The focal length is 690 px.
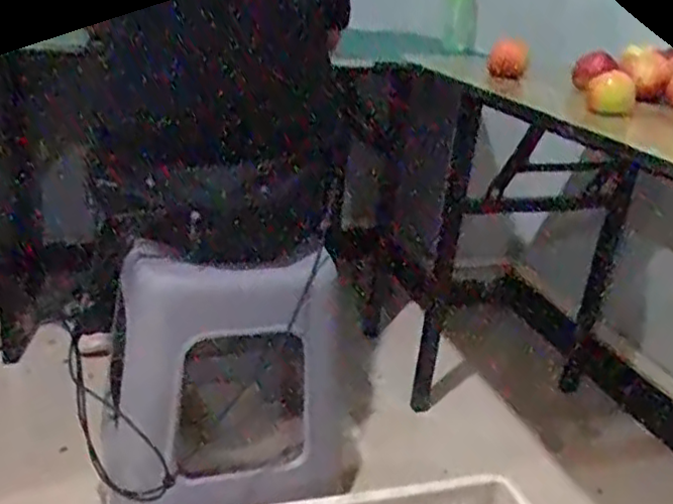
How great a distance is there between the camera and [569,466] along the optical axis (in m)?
1.414

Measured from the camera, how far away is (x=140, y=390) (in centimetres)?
103.9

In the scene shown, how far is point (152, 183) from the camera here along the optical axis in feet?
2.488

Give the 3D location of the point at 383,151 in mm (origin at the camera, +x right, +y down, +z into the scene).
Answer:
(93, -198, 1350)

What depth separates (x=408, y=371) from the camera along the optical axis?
4.846 ft

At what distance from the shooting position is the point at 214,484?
1.036 metres

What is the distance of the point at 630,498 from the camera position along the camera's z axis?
1344 mm

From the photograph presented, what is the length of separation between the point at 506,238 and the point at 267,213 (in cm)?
70.8

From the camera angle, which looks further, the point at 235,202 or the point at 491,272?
the point at 491,272

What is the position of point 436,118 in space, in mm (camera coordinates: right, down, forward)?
(188, -252, 1290)

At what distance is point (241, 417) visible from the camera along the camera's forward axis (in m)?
1.037

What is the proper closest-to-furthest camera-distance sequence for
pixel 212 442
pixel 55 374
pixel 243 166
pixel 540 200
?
pixel 243 166
pixel 212 442
pixel 55 374
pixel 540 200

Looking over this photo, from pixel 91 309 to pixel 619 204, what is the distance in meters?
1.089

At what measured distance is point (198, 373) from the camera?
1.003 meters

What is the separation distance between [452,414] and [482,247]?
36.9cm

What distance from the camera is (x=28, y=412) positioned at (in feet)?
3.879

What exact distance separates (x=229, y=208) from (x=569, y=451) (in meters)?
0.947

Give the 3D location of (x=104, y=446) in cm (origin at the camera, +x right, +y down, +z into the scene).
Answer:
(-36.9, 30.9, 108.9)

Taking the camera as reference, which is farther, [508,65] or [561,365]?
[561,365]

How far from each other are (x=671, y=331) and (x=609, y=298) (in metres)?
0.137

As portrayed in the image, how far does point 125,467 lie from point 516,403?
819 mm

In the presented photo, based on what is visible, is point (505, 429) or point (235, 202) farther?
point (505, 429)

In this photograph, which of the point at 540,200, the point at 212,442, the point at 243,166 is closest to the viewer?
the point at 243,166
